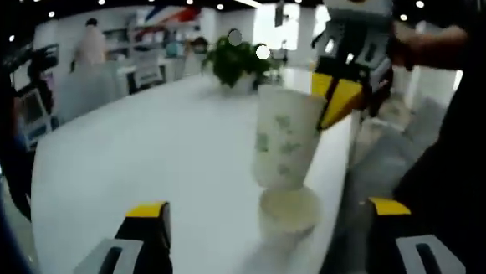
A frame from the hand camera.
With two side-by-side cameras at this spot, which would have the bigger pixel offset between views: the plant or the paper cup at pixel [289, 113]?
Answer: The paper cup
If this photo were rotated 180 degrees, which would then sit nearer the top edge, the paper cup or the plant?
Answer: The paper cup
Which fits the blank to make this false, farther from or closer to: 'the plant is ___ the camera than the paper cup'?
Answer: Closer to
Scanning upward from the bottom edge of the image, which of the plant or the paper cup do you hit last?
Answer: The plant
